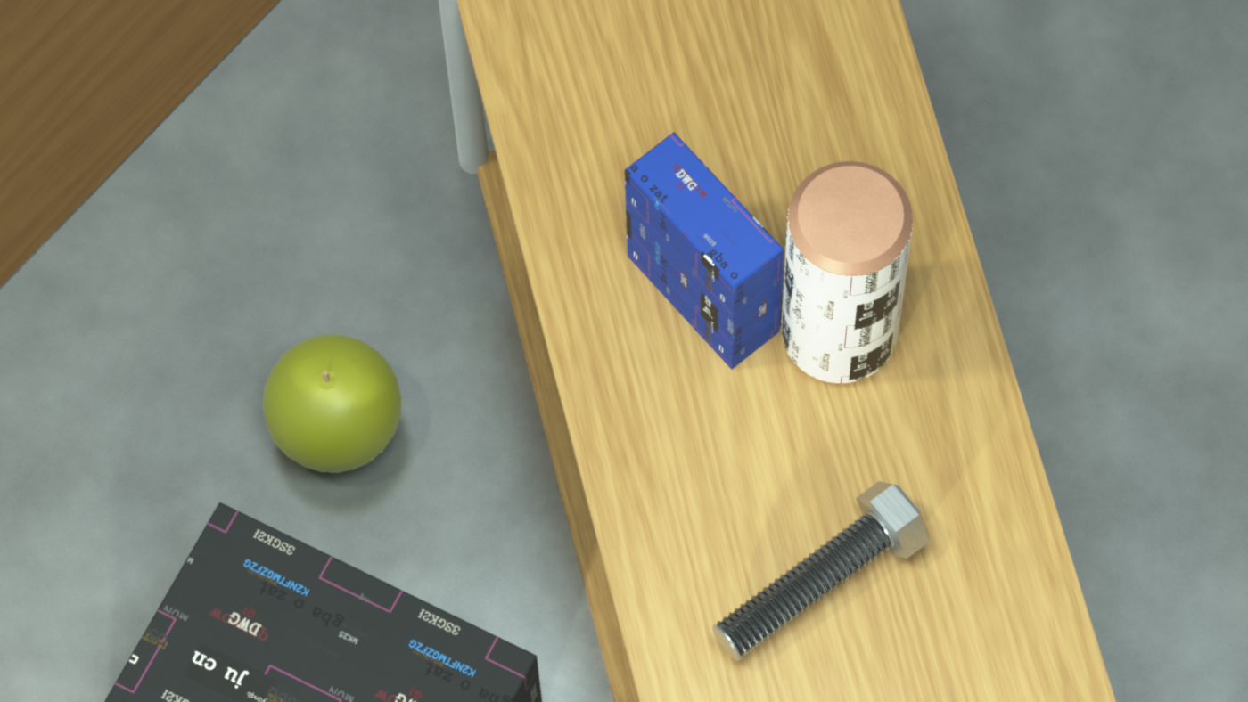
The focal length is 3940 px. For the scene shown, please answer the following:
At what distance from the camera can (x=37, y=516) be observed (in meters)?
1.97

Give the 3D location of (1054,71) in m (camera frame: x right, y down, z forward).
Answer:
(0.225, -0.146, 2.058)

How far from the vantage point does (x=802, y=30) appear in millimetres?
1849

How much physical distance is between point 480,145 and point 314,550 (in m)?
0.26

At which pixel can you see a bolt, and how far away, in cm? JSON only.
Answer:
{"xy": [827, 567], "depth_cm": 172.4}

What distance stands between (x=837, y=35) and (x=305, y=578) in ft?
1.18

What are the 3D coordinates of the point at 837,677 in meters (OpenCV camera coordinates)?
(0.094, 0.144, 1.731)

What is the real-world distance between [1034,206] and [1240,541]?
20.6 cm

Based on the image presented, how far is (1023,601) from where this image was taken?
1.74 metres

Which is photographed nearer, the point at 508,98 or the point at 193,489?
the point at 508,98

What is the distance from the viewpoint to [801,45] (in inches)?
72.66

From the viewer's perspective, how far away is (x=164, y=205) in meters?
2.04

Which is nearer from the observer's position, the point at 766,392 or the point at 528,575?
the point at 766,392

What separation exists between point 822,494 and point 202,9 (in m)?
1.37

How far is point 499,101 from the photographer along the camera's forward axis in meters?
1.84

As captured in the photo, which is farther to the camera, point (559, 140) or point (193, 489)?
point (193, 489)

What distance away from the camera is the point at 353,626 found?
1850 millimetres

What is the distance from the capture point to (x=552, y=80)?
184.1 centimetres
